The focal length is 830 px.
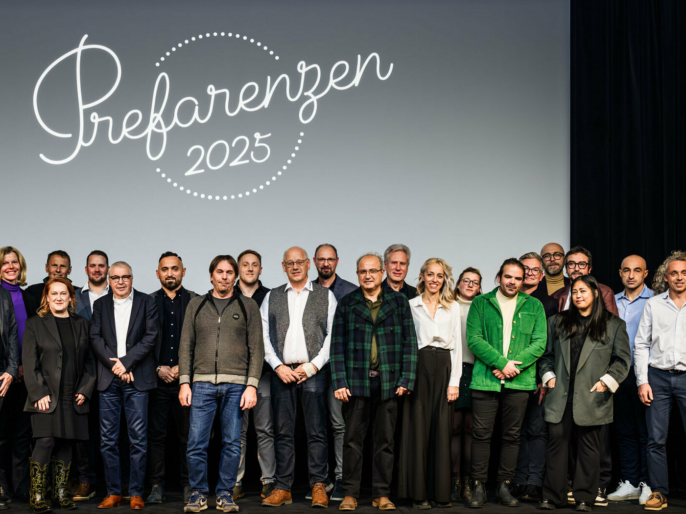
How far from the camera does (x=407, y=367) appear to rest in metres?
4.74

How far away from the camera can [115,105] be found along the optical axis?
6148 mm

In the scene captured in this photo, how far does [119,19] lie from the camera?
6.17 m

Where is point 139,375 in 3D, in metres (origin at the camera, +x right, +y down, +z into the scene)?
(-1.19, 0.69, 4.78)

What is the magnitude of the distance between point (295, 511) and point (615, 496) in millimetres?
1932

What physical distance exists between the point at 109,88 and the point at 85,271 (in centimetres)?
156

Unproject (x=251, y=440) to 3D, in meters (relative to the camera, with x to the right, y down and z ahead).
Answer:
(-0.60, 1.20, 5.40)

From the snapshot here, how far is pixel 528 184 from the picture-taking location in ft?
21.4

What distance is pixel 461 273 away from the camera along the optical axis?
5.50m

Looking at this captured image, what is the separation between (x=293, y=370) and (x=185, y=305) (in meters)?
0.80

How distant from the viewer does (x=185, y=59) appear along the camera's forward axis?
6237mm

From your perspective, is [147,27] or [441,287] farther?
[147,27]

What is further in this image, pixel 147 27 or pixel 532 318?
pixel 147 27

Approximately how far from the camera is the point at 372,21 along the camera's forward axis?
6410 millimetres

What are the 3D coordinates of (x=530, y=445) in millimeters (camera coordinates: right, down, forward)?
(1099, 1113, 5027)

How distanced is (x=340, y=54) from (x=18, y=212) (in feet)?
8.89

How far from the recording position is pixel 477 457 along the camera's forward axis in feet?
16.0

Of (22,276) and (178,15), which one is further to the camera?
(178,15)

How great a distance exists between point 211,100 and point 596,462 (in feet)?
12.0

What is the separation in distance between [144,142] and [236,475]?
2.72 meters

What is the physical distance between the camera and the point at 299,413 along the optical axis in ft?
18.5
